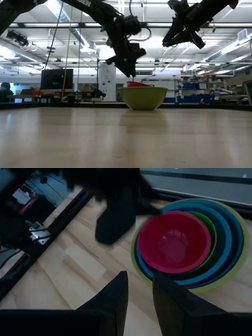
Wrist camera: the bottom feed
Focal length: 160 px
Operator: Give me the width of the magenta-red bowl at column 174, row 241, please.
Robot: 13 cm, roughly.
